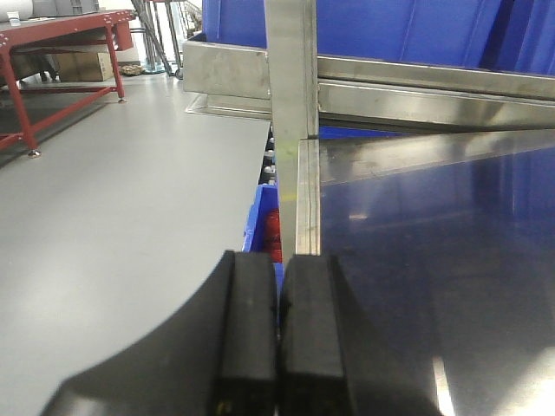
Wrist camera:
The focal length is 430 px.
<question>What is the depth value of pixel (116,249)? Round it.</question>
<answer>About 1.49 metres.</answer>
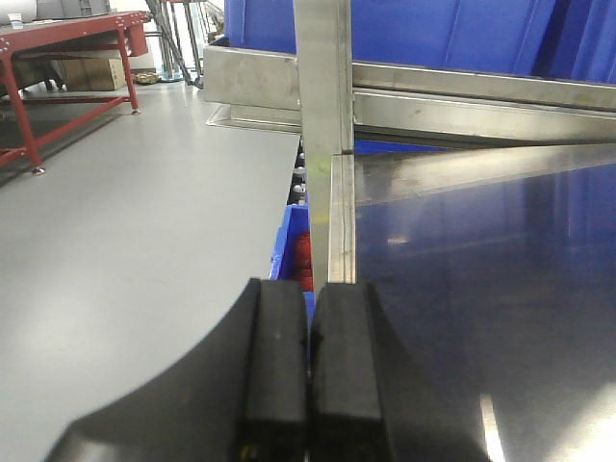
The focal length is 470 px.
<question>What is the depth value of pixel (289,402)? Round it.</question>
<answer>About 0.08 metres.</answer>
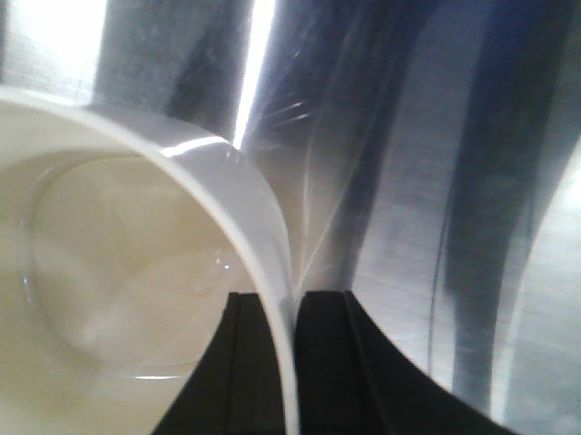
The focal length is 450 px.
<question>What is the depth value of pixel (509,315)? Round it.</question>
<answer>About 0.21 metres.</answer>
